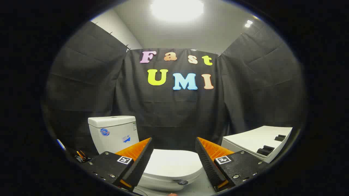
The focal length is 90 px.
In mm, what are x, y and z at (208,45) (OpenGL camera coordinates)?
(921, 1921, -2046)

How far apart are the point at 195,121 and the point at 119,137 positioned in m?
0.974

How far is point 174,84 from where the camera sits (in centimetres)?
123.4

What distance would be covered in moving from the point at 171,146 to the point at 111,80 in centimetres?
137.7

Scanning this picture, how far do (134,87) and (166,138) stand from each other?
933 millimetres

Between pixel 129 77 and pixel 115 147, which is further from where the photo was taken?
pixel 129 77

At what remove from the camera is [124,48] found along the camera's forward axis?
1.157 m

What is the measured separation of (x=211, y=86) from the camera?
1294 mm

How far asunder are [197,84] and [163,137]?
0.978 meters

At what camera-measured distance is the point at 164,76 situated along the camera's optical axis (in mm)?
1246

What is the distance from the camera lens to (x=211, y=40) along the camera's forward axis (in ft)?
5.946

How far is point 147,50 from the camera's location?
1292 millimetres

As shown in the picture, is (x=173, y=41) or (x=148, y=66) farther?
(x=173, y=41)

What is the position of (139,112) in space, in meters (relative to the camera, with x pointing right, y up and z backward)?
(-0.514, -0.174, -1.096)

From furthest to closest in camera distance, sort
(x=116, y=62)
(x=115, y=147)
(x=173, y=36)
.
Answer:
1. (x=173, y=36)
2. (x=116, y=62)
3. (x=115, y=147)

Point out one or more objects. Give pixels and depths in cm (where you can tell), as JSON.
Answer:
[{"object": "flat white panel", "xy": [253, 140]}, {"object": "toilet lid", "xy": [174, 163]}, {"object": "cistern", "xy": [114, 133], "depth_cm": 35.8}]

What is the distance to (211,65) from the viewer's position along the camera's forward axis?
1.360 meters

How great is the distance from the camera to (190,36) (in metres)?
1.867
